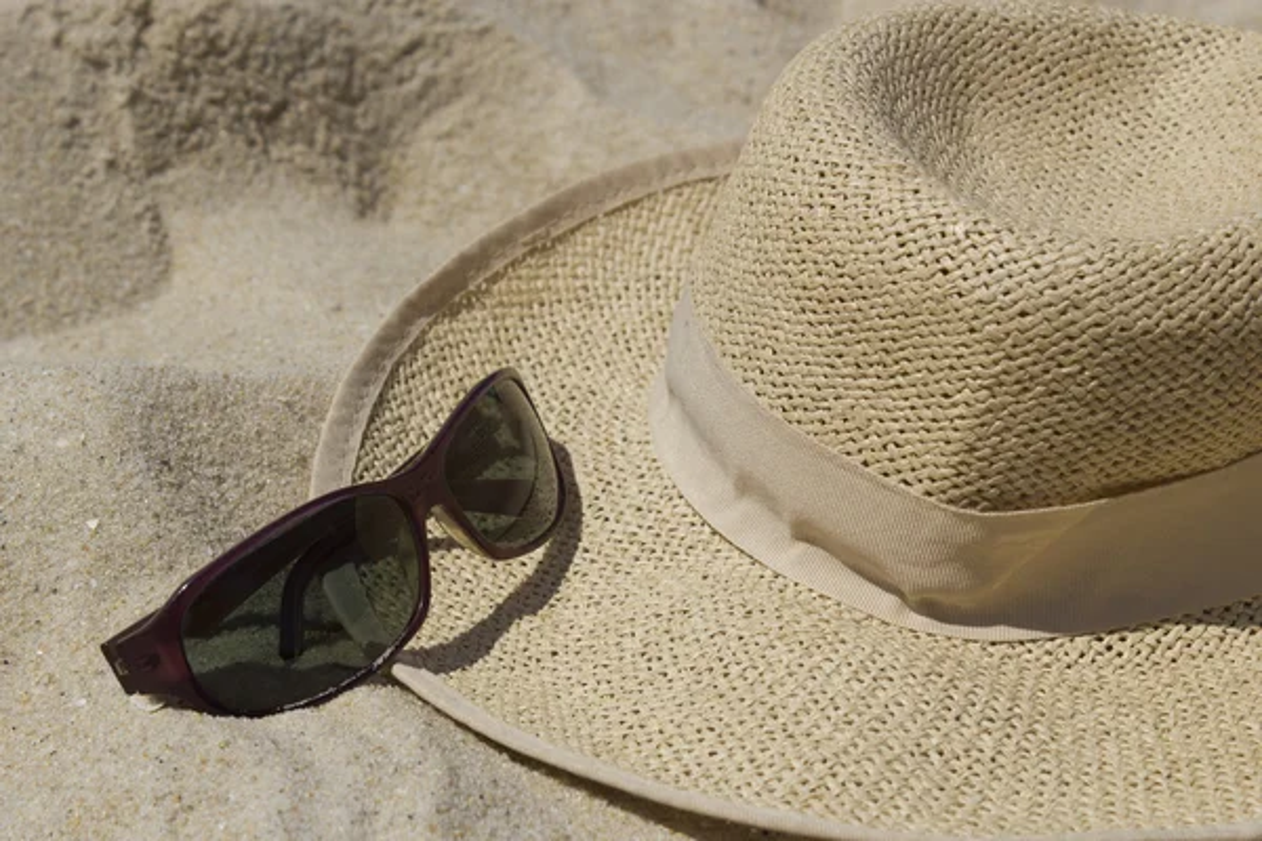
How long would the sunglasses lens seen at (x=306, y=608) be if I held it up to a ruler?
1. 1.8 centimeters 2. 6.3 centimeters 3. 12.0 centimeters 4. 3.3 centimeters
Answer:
2. 6.3 centimeters
